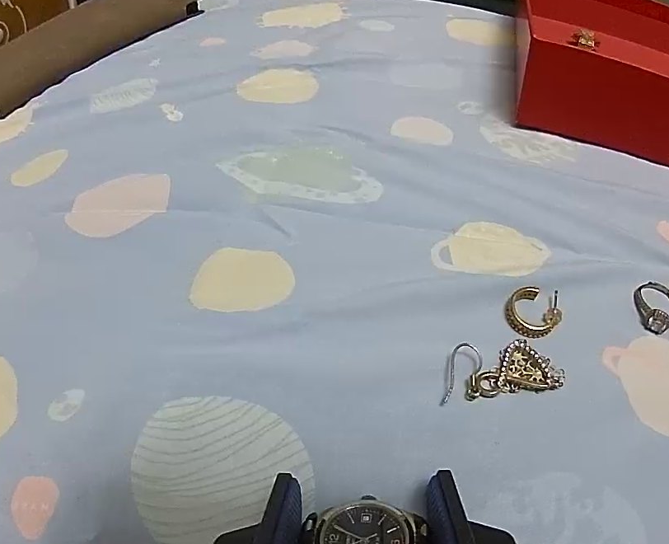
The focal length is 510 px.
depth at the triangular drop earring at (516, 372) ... 13.9 cm.
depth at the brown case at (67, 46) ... 34.0 cm.
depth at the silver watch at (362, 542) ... 10.0 cm.
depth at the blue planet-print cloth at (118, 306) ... 16.1 cm.
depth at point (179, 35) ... 35.6 cm.
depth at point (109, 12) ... 38.6 cm.
